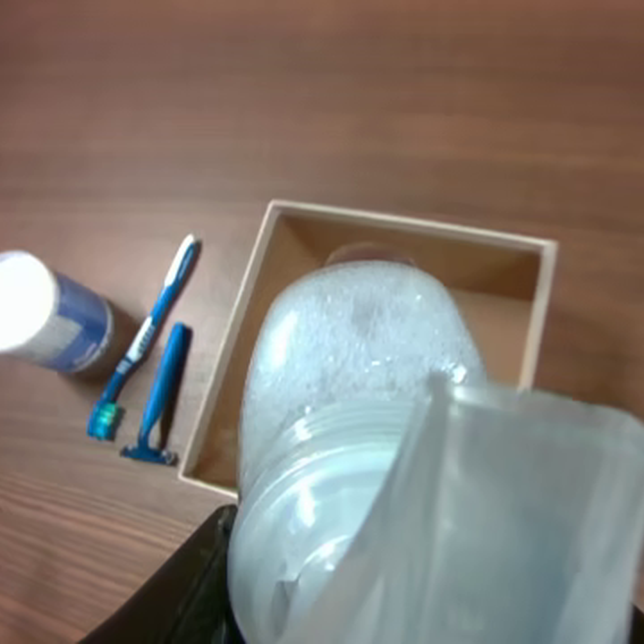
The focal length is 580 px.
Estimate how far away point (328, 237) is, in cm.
41.2
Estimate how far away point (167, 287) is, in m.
0.492
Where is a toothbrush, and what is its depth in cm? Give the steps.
Position in the image: (108, 412)
Edges: (96, 437), (190, 234)
Size in the image = √((190 - 96)² + (437 - 234)²) = 224 px
Real size ≈ 18.4 cm
Distance from the camera = focal length · real size / size in the image = 580 · 18.4 / 224 = 47.6 cm
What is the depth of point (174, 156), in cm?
54.5
